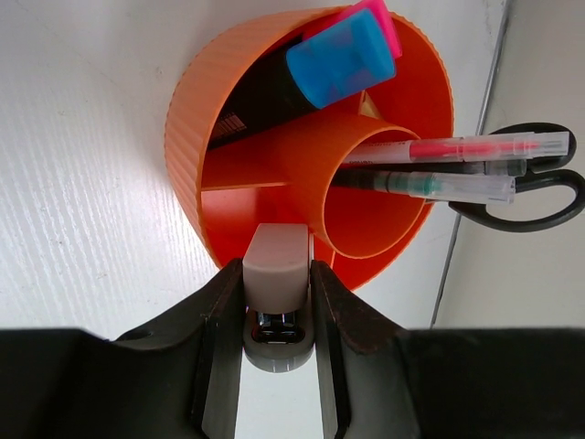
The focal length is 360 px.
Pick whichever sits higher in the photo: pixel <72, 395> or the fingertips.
The fingertips.

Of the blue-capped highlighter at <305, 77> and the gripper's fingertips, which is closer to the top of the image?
The blue-capped highlighter at <305, 77>.

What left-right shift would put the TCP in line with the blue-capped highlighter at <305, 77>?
0.010 m to the right.

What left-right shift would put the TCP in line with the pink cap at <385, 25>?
0.039 m to the right.

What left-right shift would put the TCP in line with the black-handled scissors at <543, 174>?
0.130 m to the right.

